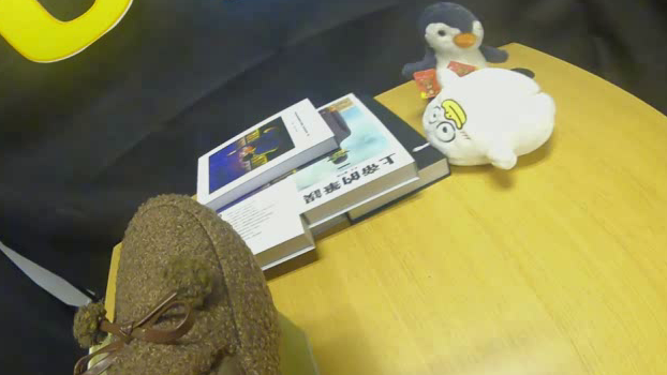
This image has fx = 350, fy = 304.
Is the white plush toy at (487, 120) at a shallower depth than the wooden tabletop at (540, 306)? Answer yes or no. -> no
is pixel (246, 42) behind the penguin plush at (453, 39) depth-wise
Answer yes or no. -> yes
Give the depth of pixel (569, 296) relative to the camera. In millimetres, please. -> around 308mm
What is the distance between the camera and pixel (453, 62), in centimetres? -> around 49.7cm
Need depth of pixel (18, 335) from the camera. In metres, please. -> around 0.533m
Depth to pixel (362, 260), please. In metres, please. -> around 0.440m
